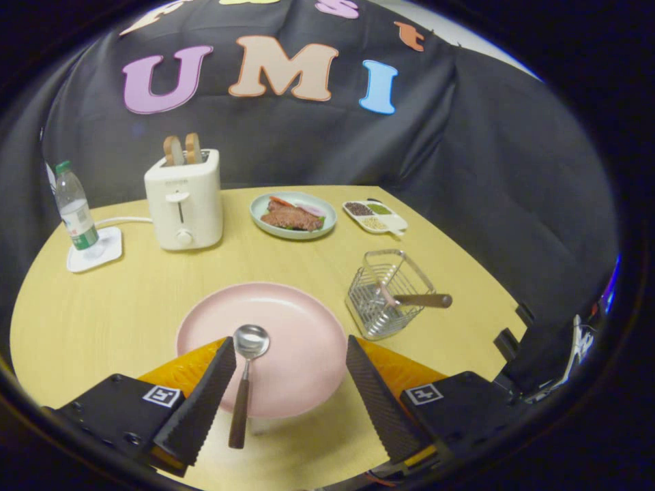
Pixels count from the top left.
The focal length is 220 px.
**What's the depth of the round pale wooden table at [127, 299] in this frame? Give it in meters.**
0.224 m

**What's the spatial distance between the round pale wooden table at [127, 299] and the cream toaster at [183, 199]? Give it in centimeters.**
19.9 cm

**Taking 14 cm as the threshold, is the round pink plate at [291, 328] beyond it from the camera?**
Yep

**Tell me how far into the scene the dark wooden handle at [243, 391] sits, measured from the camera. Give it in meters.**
0.159 m

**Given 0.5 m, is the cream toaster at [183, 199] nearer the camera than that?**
Yep

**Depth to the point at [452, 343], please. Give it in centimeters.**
29.4 cm

